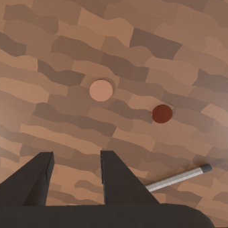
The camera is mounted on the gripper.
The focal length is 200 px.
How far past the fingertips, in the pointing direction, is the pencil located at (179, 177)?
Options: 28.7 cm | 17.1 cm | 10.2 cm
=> 10.2 cm
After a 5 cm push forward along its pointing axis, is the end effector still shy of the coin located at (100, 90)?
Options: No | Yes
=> Yes
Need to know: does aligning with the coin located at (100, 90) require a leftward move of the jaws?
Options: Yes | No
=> No
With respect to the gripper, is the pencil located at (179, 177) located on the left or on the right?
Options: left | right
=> right
